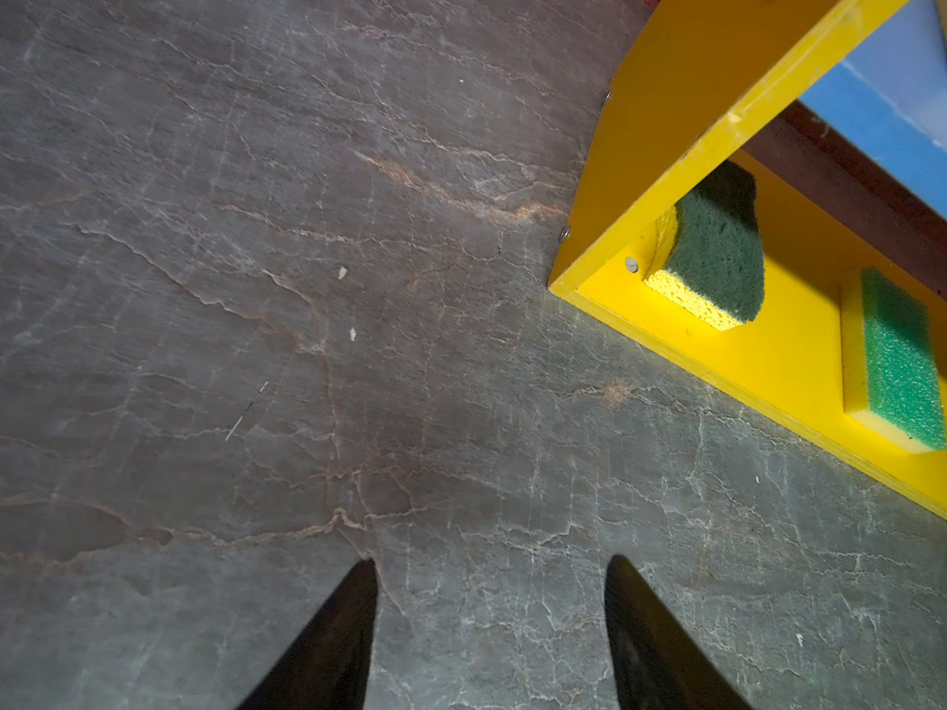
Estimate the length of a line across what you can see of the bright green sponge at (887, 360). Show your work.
True span ≈ 12.4 cm
Opposite edges: (873, 268), (900, 446)
Span in pixels = √((900 − 873)² + (446 − 268)²) = 180 px
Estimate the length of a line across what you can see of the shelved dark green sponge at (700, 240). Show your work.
True span ≈ 6.7 cm
Opposite edges: (657, 232), (763, 253)
Span in pixels = √((763 − 657)² + (253 − 232)²) = 108 px
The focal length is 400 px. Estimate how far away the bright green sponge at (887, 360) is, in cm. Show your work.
Distance = focal length × true span ÷ span in pixels = 400 × 12.4 ÷ 180 = 27.6 cm
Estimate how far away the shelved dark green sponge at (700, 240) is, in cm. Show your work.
Distance = focal length × true span ÷ span in pixels = 400 × 6.7 ÷ 108 = 24.8 cm
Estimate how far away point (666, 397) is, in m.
0.24
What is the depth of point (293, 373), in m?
0.17
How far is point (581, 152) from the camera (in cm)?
27.6
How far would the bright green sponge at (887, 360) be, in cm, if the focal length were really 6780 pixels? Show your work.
Distance = focal length × true span ÷ span in pixels = 6780 × 12.4 ÷ 180 = 467.1 cm
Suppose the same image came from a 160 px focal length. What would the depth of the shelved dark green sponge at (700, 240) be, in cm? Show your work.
Distance = focal length × true span ÷ span in pixels = 160 × 6.7 ÷ 108 = 9.9 cm
